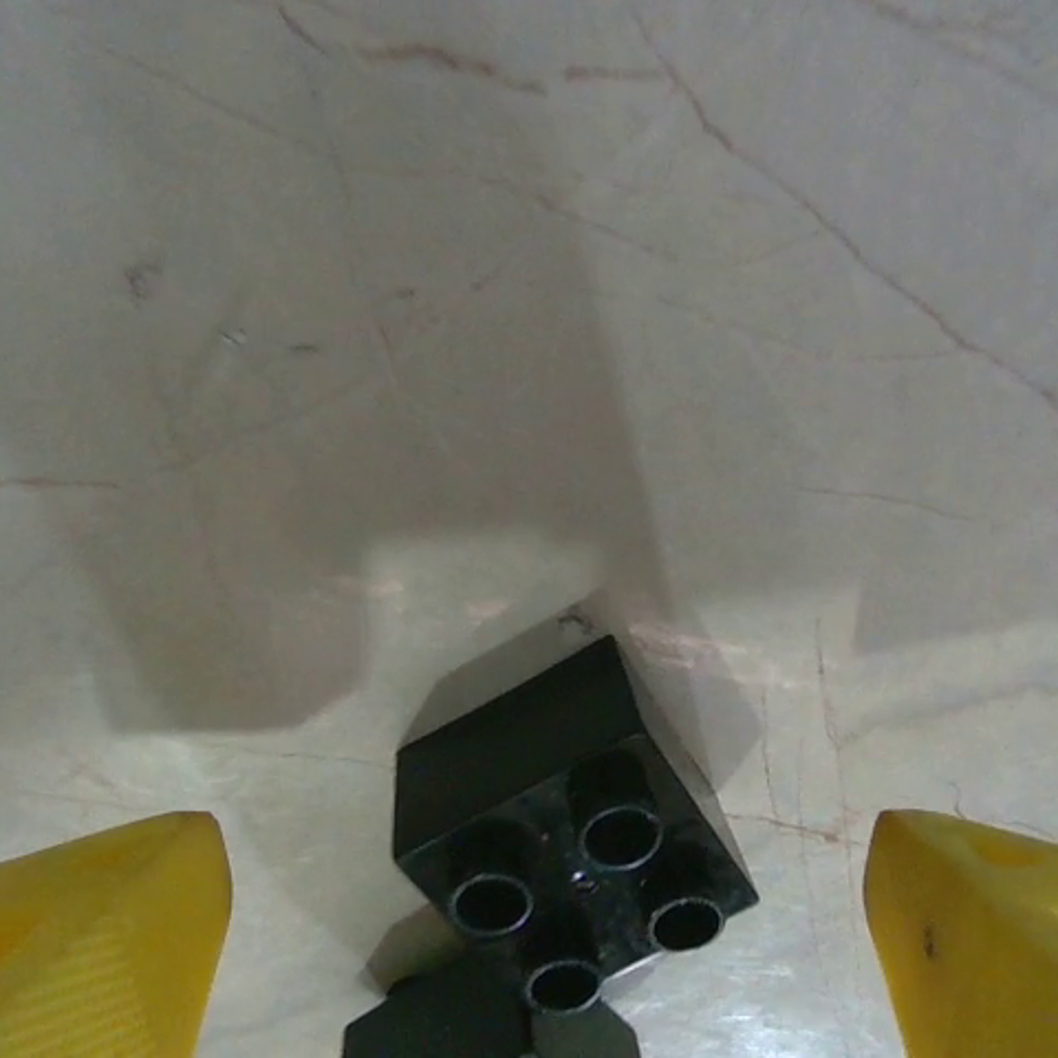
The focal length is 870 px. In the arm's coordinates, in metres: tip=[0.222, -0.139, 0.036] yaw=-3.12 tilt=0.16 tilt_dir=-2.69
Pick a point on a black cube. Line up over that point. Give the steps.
Black cube: pixel (574, 821)
Going straight down, the gripper lands at: (543, 846)
Gap right in the image ≈ 0.003 m
Gap up in the image ≈ 0.004 m
Image right, in the arm's axes = (cos(yaw), sin(yaw)) = (cos(-3.12), sin(-3.12)) = (-1.000, -0.022)
Image up, in the arm's axes = (-sin(yaw), cos(yaw)) = (0.022, -1.000)
Move = gap right × image right + gap up × image up = 0.003 × (-1.000, -0.022) + 0.004 × (0.022, -1.000) = (-0.003, -0.004) m
Goal = tip + move = (0.222, -0.139) + (-0.003, -0.004) = (0.219, -0.143) m
Length of the move = √((-0.003)² + (-0.004)²) = 0.005 m
Lined up before moving (within 0.02 m)? 0.005 < 0.02, so yes
